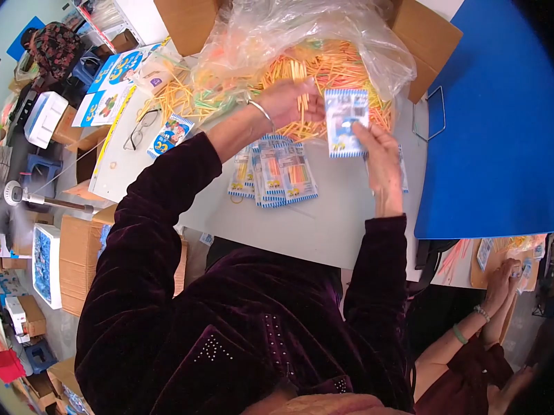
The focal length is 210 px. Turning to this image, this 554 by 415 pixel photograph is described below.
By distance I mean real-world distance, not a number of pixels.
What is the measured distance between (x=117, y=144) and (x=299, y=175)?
46.7cm

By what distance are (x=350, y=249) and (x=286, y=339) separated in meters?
0.228

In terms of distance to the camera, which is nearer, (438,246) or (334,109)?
(334,109)

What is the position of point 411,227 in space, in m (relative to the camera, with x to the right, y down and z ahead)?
(0.278, 0.041, 0.374)

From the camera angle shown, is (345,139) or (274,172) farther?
(274,172)

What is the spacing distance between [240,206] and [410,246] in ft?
1.152

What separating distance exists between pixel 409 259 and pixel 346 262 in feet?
0.476

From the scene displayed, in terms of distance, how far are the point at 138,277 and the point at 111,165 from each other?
0.386m

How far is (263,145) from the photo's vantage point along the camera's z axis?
1.165 ft

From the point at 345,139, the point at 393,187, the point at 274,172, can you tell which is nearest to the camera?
the point at 393,187

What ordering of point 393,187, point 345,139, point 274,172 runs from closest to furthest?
point 393,187 → point 345,139 → point 274,172

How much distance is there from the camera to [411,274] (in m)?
0.362

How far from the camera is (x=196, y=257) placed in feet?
3.382

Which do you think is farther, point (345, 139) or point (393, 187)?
point (345, 139)

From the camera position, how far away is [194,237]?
103.7cm

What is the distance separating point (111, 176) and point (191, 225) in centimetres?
27.0

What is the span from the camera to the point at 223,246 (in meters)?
0.566

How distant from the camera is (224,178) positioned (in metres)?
0.395

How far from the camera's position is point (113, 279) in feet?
0.542

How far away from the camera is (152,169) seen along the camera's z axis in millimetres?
258

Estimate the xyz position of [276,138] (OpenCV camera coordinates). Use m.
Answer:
(0.001, -0.125, 0.369)

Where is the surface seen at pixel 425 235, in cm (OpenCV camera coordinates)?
(31.4, 5.9, 36.6)

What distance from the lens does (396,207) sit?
0.927ft
